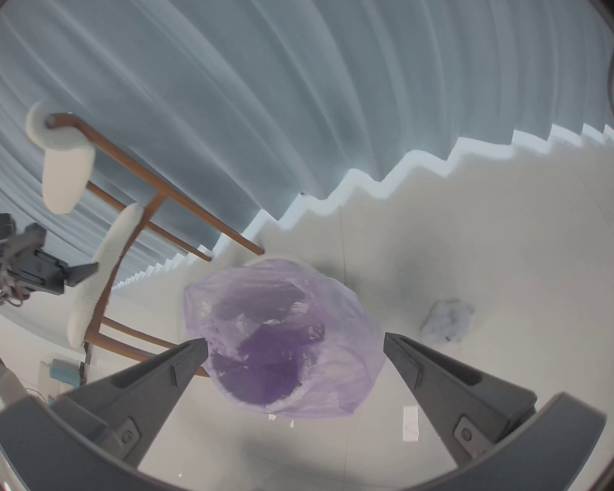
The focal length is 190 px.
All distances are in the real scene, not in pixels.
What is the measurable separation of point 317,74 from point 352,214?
38.0cm

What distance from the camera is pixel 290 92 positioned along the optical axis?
37.2 cm

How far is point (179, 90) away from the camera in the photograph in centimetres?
32.5

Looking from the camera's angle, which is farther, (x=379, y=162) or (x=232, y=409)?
(x=379, y=162)

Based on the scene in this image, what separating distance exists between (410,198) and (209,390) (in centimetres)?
80.6

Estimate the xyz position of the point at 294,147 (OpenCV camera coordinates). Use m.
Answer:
(-0.033, -0.267, 0.491)

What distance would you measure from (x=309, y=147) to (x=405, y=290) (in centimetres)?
43.7

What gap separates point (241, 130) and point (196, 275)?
2.322 feet

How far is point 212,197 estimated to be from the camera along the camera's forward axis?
2.011 feet

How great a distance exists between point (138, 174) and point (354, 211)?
593 mm

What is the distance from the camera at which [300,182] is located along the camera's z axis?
0.606m

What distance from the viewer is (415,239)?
0.442 metres

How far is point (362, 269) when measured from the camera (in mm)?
477

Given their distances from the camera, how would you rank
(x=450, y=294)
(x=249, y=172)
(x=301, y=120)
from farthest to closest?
(x=249, y=172), (x=301, y=120), (x=450, y=294)

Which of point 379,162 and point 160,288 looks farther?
point 160,288

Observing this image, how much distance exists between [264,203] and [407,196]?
1.481ft

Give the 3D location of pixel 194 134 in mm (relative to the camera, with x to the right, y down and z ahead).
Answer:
(-292, -294, 416)

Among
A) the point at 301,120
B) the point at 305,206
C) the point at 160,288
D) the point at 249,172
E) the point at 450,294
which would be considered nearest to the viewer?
the point at 450,294

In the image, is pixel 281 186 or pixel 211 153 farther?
pixel 281 186

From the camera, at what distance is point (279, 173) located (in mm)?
584

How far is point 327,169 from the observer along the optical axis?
0.561 metres

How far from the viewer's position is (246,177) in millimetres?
557

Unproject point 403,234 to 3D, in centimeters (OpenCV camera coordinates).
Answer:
(24.5, -2.8, 46.3)
